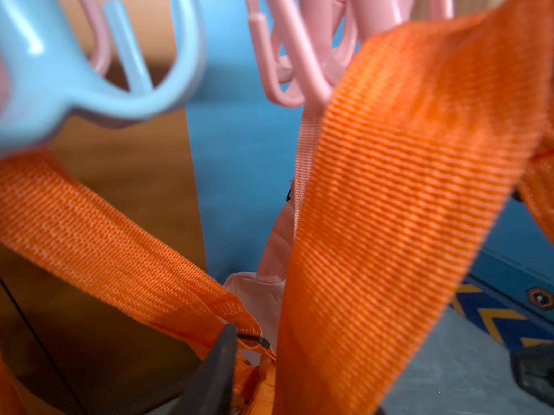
What is the depth value of the spot at pixel 42,357 in cm? Format: JSON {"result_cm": 28.3}
I want to know how far the spot at pixel 177,148 is from the camera. Give it in cm. Format: JSON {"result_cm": 26.5}
How far does the camera sit from the spot at pixel 125,183 in cm? Format: JSON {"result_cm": 25.3}
Who's farther from the camera here, the spot at pixel 169,398 or the spot at pixel 217,164? Format: JSON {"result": "spot at pixel 169,398"}
At what distance from the camera does the spot at pixel 255,197 appear in cm? Format: JSON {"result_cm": 34.4}
16 cm — is the spot at pixel 13,320 closer than that to the camera? Format: JSON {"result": false}
Quick check: how far is the spot at pixel 125,183 from the spot at pixel 217,164 in cm? Format: JSON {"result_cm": 10.3}
how far the spot at pixel 42,357 from the spot at pixel 255,197
Give it in cm. Format: JSON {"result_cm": 31.8}
